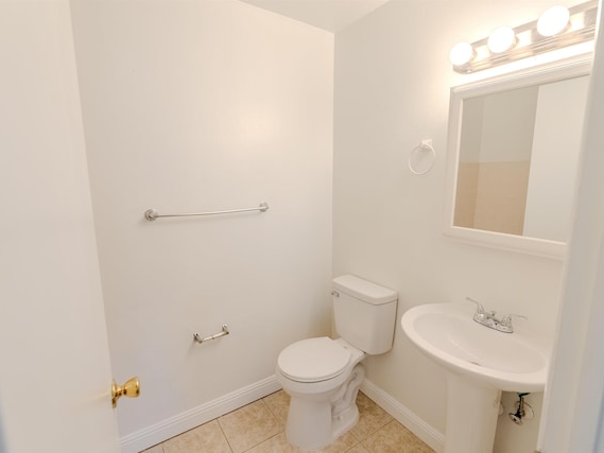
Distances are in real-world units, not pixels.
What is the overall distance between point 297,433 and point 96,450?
4.52 feet

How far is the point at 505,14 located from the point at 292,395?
197 centimetres

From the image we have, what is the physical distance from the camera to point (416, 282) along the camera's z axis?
5.31ft

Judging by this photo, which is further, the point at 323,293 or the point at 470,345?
the point at 323,293

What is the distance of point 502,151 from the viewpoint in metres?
1.22

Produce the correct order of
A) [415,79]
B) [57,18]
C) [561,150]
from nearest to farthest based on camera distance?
[57,18] → [561,150] → [415,79]

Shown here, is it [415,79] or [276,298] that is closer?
[415,79]

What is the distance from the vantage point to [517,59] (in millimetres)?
1135

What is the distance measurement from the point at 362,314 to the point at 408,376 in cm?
43

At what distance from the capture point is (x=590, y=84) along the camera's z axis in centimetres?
31

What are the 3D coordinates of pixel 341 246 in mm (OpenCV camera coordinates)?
(284, 144, 2114)

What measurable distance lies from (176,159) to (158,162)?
9 centimetres

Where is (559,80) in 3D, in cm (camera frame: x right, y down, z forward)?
(91, -52, 103)

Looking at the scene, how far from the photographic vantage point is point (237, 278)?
1817 mm

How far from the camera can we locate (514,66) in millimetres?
1166

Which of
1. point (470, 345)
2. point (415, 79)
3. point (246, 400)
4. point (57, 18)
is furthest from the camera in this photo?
point (246, 400)

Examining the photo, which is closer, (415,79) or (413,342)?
(413,342)

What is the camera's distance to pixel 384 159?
5.65ft

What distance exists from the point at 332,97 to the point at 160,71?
3.53 ft

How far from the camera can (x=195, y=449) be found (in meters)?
1.63

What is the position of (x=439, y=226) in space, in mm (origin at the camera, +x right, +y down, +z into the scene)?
(686, 0, 1455)

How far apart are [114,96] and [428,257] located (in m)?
1.71

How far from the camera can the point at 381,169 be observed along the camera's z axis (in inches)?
68.9
